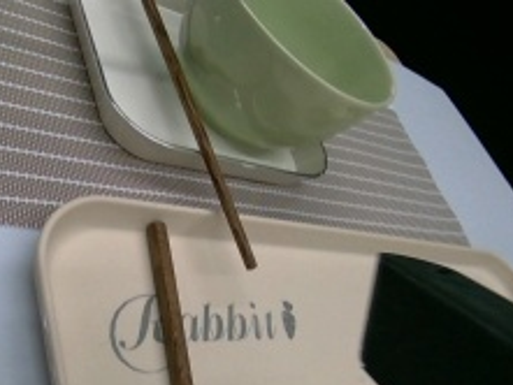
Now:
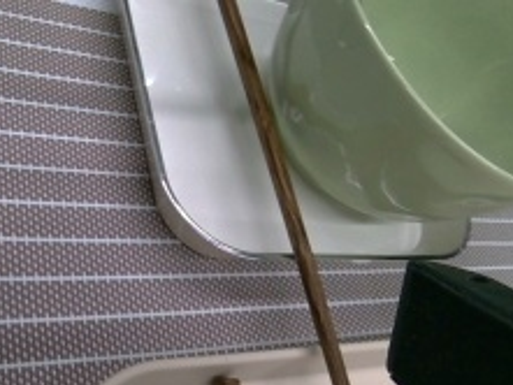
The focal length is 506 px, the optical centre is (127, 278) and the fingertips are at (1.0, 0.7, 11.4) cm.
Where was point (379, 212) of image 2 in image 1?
[260, 138]
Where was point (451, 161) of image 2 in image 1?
[298, 82]
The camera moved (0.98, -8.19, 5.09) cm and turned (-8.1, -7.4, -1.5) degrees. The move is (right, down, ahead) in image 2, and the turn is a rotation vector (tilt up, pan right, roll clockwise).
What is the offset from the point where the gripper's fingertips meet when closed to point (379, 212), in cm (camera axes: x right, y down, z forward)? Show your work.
Same point in image 1: (260, 138)
Lens distortion: small
Corrected for the turn = (260, 138) rotated by (8.1, 7.4, 1.5) degrees = (347, 53)
Parallax in y = 53 - 212 = -159 px
Pixels from centre = 53 - 278 = -225 px
Depth = (focal length × move down - pixels from centre × move ahead) / parallax = (506 × (-8.19) - (-225) × 5.09) / (-159) = (-4144.14 - (-1145.25)) / (-159) = -2998.89 / (-159) = 18.9 cm
Right of the camera = (x - centre x) × depth / focal length = (379 - 127) × 18.9 / 506 = 9.4 cm
Down from the camera = (y - centre y) × depth / focal length = (212 - 278) × 18.9 / 506 = -2.5 cm
From the fingertips = (right, down, depth) - fingertips = (9.4, -2.5, 18.9) - (1.0, 0.7, 11.4) = (8.4, -3.2, 7.5) cm
Would the fingertips close on that exact spot? no
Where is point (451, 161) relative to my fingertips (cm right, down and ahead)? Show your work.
Same point in image 1: (298, 82)
Lens distortion: small
Corrected for the turn = (298, 82) rotated by (8.1, 7.4, 1.5) degrees = (397, -14)
Parallax in y = -14 - 161 = -175 px
Pixels from centre = -14 - 278 = -292 px
Depth = (focal length × move down - pixels from centre × move ahead) / parallax = (506 × (-8.19) - (-292) × 5.09) / (-175) = (-4144.14 - (-1486.28)) / (-175) = -2657.86 / (-175) = 15.2 cm
Right of the camera = (x - centre x) × depth / focal length = (451 - 127) × 15.2 / 506 = 9.7 cm
Down from the camera = (y - centre y) × depth / focal length = (161 - 278) × 15.2 / 506 = -3.5 cm
From the fingertips = (right, down, depth) - fingertips = (9.7, -3.5, 15.2) - (1.0, 0.7, 11.4) = (8.7, -4.2, 3.8) cm
Would the fingertips close on that exact spot? no
